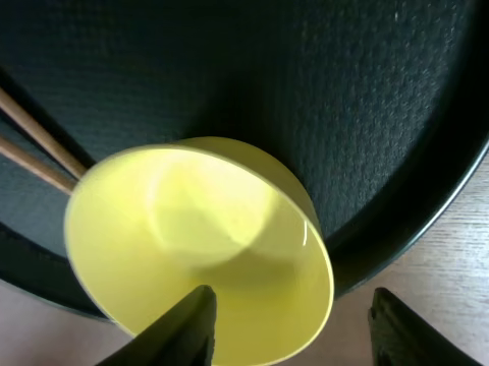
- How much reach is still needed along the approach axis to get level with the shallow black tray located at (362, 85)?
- About 0.076 metres.
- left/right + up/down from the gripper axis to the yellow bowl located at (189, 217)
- 0.056 metres left and 0.022 metres down.
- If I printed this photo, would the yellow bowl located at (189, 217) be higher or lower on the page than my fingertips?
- Higher.
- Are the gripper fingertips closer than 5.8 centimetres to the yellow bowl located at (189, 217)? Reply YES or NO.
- NO.
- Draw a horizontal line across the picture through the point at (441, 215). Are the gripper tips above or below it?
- Below.
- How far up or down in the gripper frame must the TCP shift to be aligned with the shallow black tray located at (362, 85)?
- 0.050 metres up.
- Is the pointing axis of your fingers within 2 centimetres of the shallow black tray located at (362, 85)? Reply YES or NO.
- NO.
